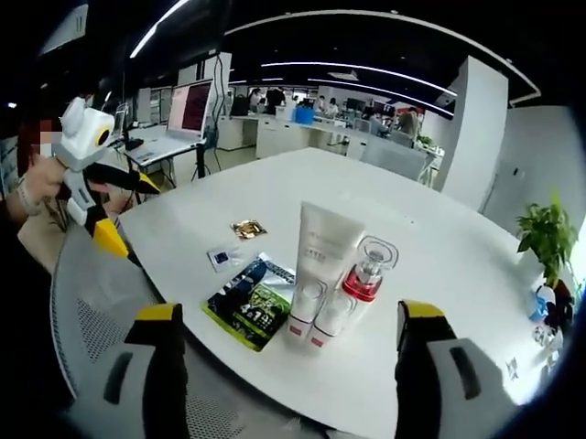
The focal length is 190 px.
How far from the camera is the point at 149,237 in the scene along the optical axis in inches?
14.09

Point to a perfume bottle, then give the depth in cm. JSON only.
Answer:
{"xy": [361, 277], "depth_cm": 16.1}

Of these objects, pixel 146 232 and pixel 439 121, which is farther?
pixel 439 121

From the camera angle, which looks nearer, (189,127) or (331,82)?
(189,127)

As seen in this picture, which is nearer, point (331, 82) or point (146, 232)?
point (146, 232)

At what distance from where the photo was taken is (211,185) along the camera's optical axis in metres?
0.604

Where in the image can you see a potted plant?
(548, 240)

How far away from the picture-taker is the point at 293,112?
267.3cm

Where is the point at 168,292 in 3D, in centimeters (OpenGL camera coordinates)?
(-20.5, -12.1, -25.8)

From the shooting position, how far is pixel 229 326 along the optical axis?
9.06 inches

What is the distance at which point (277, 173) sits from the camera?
0.739 metres

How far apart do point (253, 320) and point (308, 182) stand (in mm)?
543

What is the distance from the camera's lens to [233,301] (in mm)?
266

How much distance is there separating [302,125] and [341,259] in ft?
8.987

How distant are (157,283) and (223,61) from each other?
16.506 ft

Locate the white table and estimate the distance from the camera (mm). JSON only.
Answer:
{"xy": [430, 274], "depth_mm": 342}

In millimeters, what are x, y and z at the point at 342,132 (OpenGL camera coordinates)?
(734, 1246, -2475)

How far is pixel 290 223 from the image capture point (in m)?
0.464

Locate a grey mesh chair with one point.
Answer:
(101, 338)

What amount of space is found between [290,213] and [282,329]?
0.313 meters

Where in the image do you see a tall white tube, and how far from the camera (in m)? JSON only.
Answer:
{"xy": [322, 261], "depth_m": 0.175}

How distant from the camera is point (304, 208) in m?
0.168
